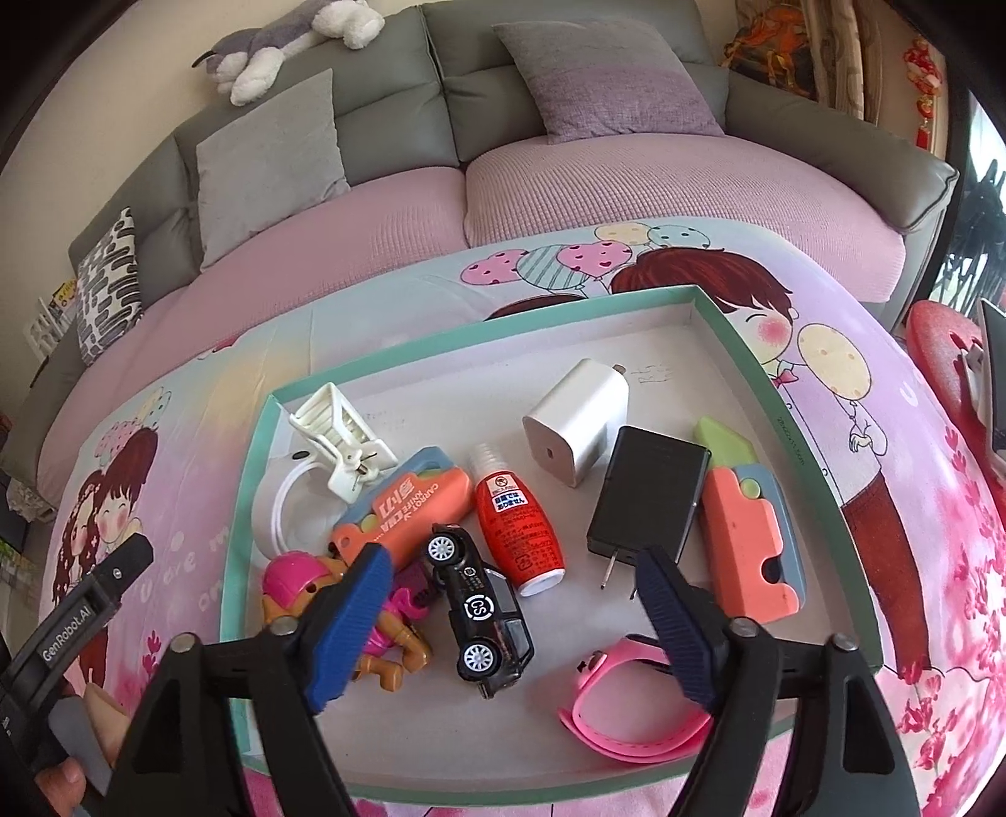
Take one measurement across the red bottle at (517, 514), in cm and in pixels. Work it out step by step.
Real size ≈ 2.7 cm
Opposite edges: (483, 533), (539, 503)
Size in pixels = sqrt((539 - 483)^2 + (533 - 503)^2) = 64 px
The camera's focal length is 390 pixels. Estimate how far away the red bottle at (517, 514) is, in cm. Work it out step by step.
Distance from the camera = focal length * real size / size in pixels = 390 * 2.7 / 64 = 16.5 cm
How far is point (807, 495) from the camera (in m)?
0.138
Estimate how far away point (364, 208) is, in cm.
52.9
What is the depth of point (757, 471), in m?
0.145
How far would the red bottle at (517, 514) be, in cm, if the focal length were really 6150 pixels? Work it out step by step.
Distance from the camera = focal length * real size / size in pixels = 6150 * 2.7 / 64 = 259.5 cm
